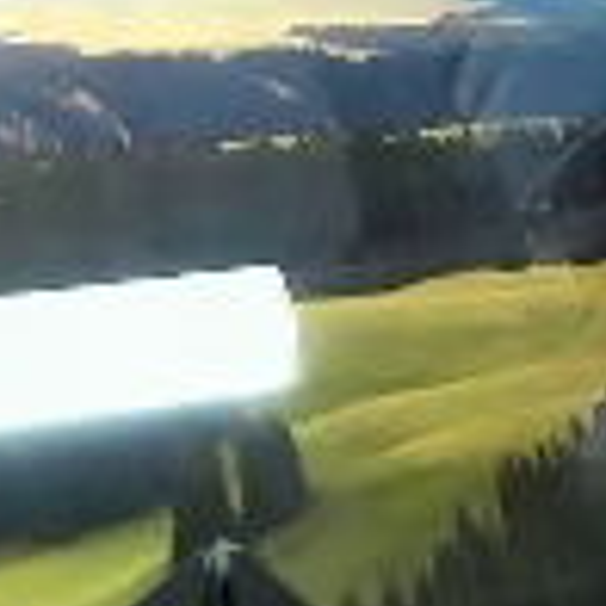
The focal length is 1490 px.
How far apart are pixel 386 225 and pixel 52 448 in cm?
20.0

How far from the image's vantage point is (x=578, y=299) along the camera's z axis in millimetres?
707

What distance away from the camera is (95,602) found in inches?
21.96

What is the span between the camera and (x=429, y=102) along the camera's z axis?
74.3cm

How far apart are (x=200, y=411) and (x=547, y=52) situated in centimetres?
29.9

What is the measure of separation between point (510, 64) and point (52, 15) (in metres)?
0.239

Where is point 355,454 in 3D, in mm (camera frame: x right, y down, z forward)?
(22, 64, 626)

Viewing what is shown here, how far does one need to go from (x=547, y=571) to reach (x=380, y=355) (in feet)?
0.382

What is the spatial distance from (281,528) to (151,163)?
0.177 metres

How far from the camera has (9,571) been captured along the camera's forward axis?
551 millimetres

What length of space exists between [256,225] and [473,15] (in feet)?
0.638

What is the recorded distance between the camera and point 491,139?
0.745m

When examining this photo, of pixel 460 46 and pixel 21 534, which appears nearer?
pixel 21 534

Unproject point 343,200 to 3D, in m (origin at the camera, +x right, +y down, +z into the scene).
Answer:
(0.018, -0.047, 0.691)

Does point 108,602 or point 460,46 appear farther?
point 460,46

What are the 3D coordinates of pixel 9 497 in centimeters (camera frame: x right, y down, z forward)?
(-11.3, 7.5, 56.4)

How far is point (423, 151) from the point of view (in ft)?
2.380

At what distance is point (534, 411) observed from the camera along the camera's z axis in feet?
2.186

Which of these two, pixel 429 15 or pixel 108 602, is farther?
pixel 429 15

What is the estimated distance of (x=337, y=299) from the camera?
26.06 inches

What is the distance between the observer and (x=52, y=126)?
0.653m
